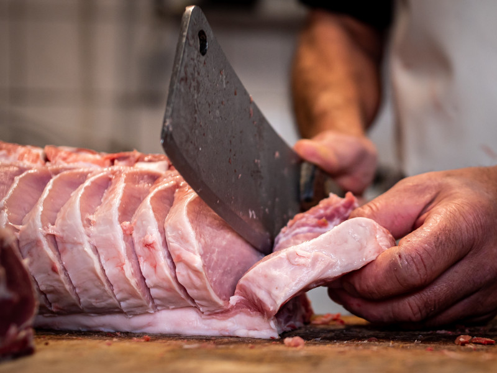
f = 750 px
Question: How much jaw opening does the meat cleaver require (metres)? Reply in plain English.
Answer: In reality, the meat cleaver is 0.095 meters wide.

